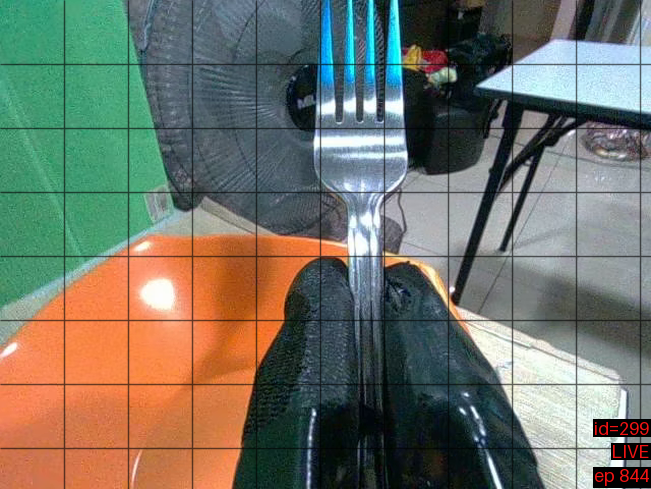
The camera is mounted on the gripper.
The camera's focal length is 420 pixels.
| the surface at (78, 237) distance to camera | 29.4 cm |
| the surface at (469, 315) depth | 25.4 cm |
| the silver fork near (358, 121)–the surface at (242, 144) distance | 44.5 cm |
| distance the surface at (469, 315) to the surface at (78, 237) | 27.0 cm |
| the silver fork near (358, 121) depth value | 12.3 cm |
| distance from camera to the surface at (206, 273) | 22.3 cm |
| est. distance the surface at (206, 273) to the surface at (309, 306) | 16.0 cm |
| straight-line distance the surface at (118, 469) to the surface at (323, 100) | 17.2 cm |
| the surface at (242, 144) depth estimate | 54.1 cm |
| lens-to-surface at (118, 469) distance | 17.7 cm |
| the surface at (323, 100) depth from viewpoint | 12.7 cm |
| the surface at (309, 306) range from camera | 7.5 cm |
